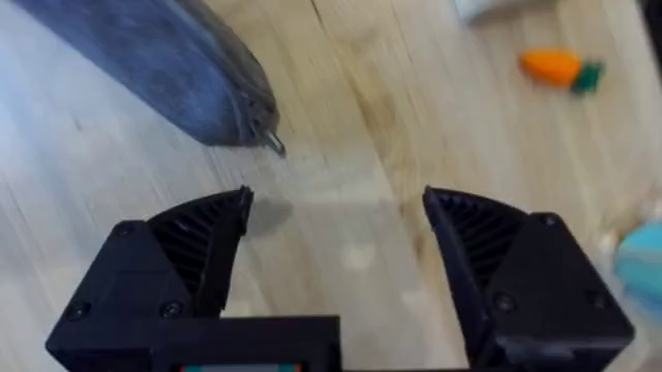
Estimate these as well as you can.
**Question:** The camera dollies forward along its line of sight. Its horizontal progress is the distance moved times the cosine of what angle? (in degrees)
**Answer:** 80

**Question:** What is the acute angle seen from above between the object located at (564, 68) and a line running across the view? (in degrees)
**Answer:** 13

